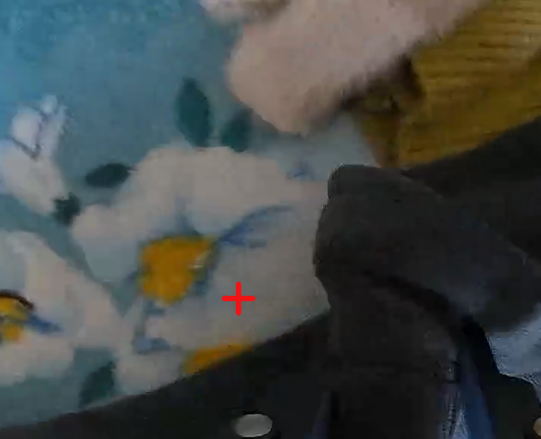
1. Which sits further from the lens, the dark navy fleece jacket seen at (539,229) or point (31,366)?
Point (31,366) is further away.
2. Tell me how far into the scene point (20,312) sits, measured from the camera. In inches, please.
Estimated at 5.9 in.
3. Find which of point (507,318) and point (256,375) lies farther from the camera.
It would be point (256,375).
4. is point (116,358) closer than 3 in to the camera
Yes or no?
no
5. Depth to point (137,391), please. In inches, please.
I'd say 6.0 in.
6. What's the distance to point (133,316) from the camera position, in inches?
Its depth is about 6.1 in.
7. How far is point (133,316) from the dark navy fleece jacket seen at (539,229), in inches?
5.1 in
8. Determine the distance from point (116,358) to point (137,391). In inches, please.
Roughly 0.5 in in a straight line.
